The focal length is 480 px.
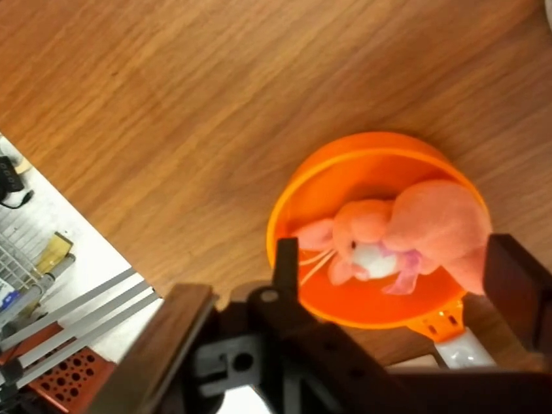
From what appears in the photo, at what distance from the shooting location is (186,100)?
21.6 centimetres

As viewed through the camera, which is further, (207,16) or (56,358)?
(56,358)

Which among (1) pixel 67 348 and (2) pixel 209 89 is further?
(1) pixel 67 348

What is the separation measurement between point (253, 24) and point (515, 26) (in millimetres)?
100

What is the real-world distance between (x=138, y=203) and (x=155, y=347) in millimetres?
152

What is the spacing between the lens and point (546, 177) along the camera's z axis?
192mm

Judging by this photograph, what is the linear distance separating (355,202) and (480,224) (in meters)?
0.05

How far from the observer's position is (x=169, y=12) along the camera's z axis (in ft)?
0.66

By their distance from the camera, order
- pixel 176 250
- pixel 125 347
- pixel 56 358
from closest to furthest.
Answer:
1. pixel 176 250
2. pixel 56 358
3. pixel 125 347

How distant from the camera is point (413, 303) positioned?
20.2cm

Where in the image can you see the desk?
(168,139)

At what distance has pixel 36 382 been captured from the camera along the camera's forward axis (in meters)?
1.21

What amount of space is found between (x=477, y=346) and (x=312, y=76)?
0.14 m

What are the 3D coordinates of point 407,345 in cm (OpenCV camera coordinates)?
(6.8, 7.2, 24.4)

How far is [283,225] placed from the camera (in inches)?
8.09

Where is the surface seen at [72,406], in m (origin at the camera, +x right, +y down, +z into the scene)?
(-0.504, 0.497, 1.231)

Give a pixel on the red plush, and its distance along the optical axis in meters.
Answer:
(403,231), 0.169 meters

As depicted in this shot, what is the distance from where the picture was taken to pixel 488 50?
0.583ft

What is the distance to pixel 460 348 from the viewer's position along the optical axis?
0.21 meters

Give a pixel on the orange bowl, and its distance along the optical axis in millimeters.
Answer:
(378,142), 178 millimeters
